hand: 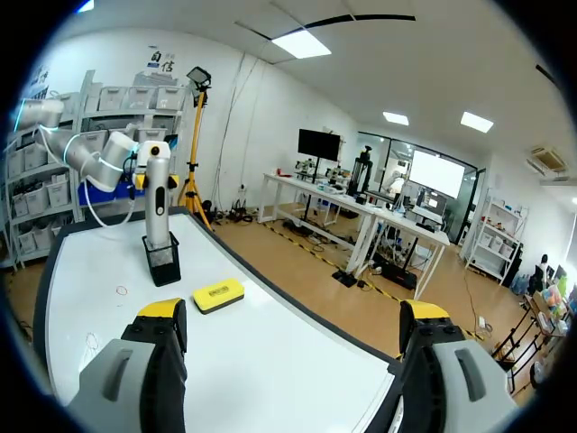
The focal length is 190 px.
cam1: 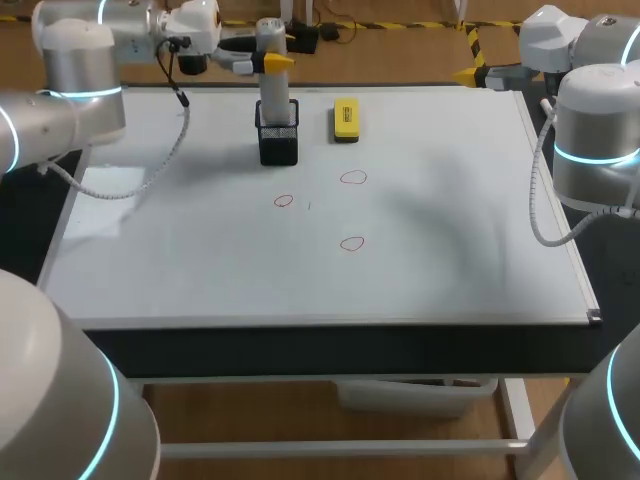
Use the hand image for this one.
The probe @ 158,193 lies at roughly 29 centimetres from the camera.
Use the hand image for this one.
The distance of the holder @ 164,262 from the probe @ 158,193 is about 15 centimetres.
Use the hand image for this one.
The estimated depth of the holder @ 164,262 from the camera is 33 centimetres.
